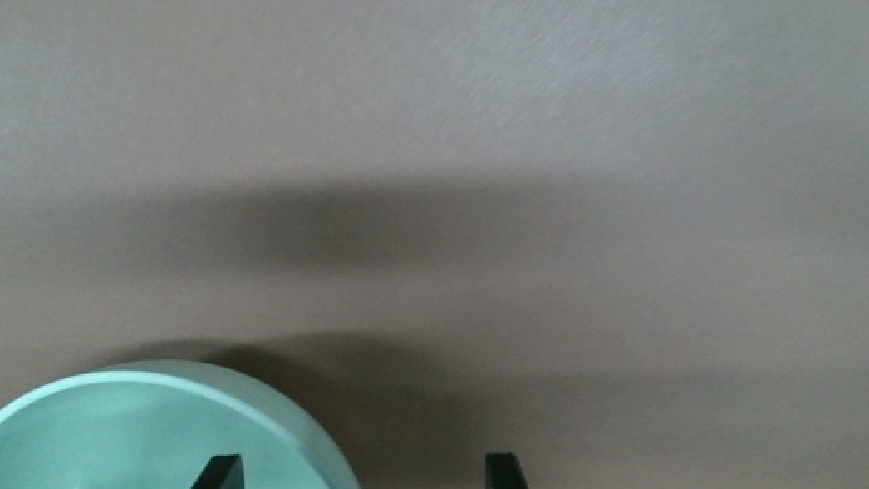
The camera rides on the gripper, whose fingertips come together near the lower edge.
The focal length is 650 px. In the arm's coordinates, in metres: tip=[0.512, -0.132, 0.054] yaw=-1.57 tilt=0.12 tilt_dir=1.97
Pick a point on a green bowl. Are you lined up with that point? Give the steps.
Green bowl: pixel (92, 458)
Going straight down, the gripper lands at: (394, 388)
Error right in the image ≈ -0.104 m
Error up in the image ≈ -0.023 m
Image right, in the arm's axes = (cos(yaw), sin(yaw)) = (cos(-1.57), sin(-1.57)) = (0.001, -1.000)
Image up, in the arm's axes = (-sin(yaw), cos(yaw)) = (1.000, 0.001)
Move = error right · image right + error up · image up = -0.104 · (0.001, -1.000) + (-0.023) · (1.000, 0.001) = (-0.023, 0.104) m
Target = tip + move = (0.512, -0.132) + (-0.023, 0.104) = (0.489, -0.028) m
Length of the move = √((-0.023)² + 0.104²) = 0.107 m
Lined up (within 0.02 m)? 0.107 ≥ 0.02, so no
